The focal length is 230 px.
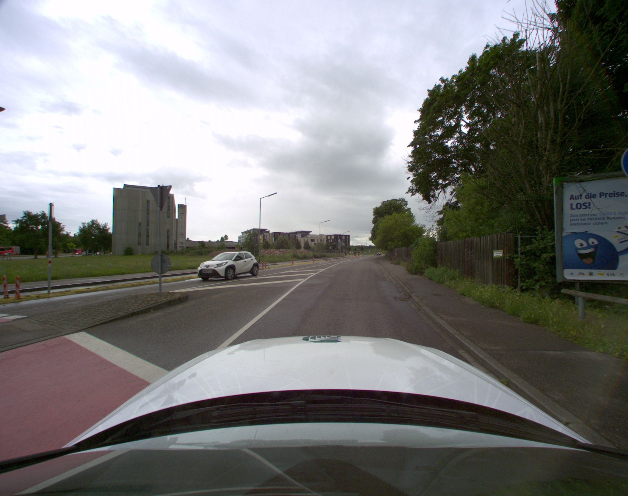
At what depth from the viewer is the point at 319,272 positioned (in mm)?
16706

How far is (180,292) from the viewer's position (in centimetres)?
720

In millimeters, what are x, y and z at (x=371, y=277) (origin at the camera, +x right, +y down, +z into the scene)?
(3177, 1835, 14210)

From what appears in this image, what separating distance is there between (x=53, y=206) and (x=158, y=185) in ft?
15.8

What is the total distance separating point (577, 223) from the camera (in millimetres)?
5972

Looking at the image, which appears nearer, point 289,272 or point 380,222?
point 289,272

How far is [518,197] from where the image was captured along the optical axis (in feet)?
24.9

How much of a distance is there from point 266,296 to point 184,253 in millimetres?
83129

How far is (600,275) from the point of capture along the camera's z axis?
18.9 ft

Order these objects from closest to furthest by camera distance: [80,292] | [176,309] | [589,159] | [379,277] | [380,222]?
[176,309] < [589,159] < [80,292] < [379,277] < [380,222]

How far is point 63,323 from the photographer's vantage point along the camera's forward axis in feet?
14.9

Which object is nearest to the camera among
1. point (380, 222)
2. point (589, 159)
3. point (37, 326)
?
point (37, 326)

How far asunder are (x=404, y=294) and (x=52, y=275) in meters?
17.6

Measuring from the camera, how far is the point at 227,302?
6724mm

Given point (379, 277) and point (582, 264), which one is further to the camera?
point (379, 277)

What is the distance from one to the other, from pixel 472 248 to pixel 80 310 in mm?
12433

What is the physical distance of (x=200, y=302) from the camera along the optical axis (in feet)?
21.8

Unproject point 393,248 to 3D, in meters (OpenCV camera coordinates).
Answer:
(12.58, 0.24, 39.35)

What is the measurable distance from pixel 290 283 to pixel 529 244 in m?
8.56

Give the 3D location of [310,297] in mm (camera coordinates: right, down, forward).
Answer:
(-270, 1651, 7757)

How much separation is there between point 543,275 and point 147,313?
401 inches

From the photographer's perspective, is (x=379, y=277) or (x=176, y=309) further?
(x=379, y=277)

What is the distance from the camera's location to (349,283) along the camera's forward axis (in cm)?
1134
